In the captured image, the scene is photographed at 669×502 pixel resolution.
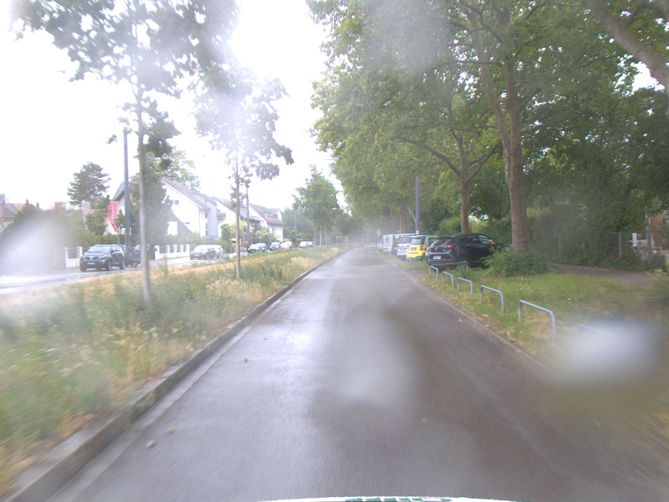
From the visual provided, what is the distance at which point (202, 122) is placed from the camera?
16964 mm

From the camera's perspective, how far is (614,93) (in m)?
24.3

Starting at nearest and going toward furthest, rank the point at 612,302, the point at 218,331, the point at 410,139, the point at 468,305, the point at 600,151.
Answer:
1. the point at 218,331
2. the point at 612,302
3. the point at 468,305
4. the point at 600,151
5. the point at 410,139

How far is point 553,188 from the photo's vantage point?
31650 mm

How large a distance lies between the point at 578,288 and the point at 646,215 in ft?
30.8

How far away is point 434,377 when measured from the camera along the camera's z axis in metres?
7.22

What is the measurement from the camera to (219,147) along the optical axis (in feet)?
54.9

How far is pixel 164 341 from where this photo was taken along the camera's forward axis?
8.16m

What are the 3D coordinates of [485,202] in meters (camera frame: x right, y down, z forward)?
(10.44, -3.18, 46.33)

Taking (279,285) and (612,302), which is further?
(279,285)

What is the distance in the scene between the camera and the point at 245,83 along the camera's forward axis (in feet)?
55.5

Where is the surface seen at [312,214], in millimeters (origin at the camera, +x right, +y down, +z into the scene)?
(-1616, -2588, 50683)

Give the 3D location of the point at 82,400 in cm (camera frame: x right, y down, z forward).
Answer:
(-205, 116, 559)

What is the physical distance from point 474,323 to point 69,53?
7578 mm

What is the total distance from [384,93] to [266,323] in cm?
1256

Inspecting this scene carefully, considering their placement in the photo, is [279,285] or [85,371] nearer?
[85,371]

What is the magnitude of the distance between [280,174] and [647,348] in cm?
1237

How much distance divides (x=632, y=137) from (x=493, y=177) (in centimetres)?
2262

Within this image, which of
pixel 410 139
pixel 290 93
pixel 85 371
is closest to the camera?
pixel 85 371

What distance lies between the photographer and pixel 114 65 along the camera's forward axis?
952 centimetres

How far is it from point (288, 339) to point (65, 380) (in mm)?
4291

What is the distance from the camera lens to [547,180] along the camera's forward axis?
30.2 m

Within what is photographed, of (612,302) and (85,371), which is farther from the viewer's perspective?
(612,302)
